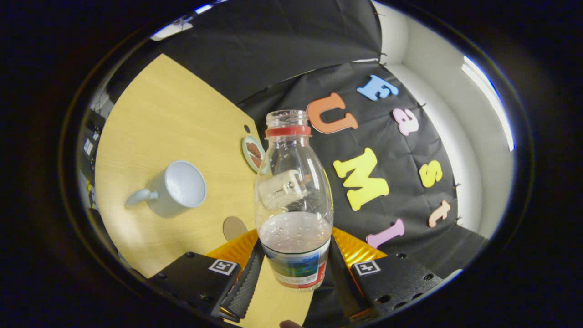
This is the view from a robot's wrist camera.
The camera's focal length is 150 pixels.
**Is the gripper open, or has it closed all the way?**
The gripper is open, with its two fingers apart on either side of the bottle.

**Checking: how far is the spot @ (253, 152) from my camera right now in cm? Round it.**
It's about 71 centimeters away.

**Is pixel (237, 244) more than 20 centimeters from where the picture was taken? Reply YES or NO.**
NO.

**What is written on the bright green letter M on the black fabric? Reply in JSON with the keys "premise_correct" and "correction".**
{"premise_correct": false, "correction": "The letter M is yellow, not bright green, and no writing can be seen on it."}

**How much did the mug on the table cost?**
I can't tell the mug's price from a photo.

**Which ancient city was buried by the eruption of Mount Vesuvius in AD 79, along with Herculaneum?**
Pompeii

**Which one is closer to the lens, pixel (359, 166) or pixel (288, 126), in this image?**
It looks like pixel (288, 126) is nearer.

**Which is at a greater distance from the camera, the bottle @ (294, 200) or the worktop @ (173, 123)?**
The worktop sits farther back.

